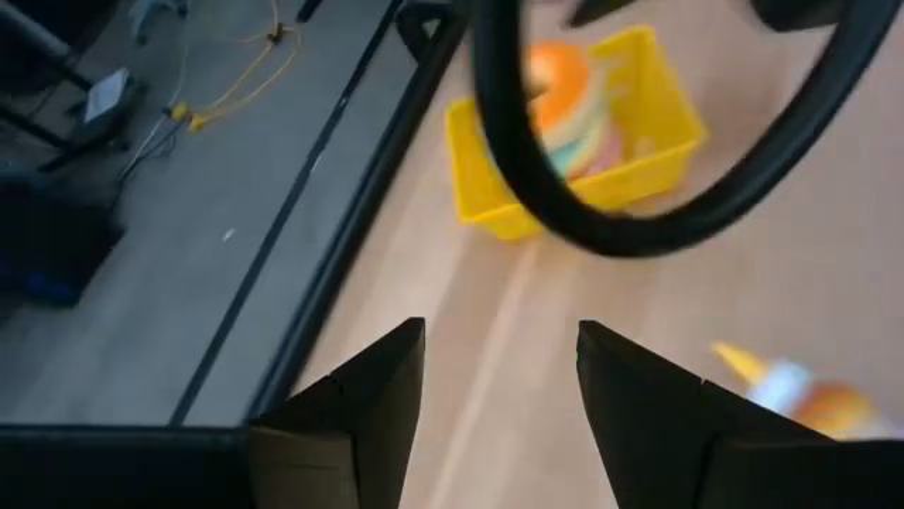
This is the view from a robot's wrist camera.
To line the gripper up with the yellow basket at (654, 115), it should move 5.0 inches to the right and 1.6 inches up.
Aiming the end effector at the donut at (562, 78) requires, in the camera image, a move up.
The lateral move that lines the hand up with the donut at (562, 78) is 2.1 inches to the right.
Along the tool axis, the donut at (562, 78) sits beyond the tool tip by 7.7 inches.
In the gripper's forward direction, the gap from the tips to the yellow basket measures 9.4 inches.
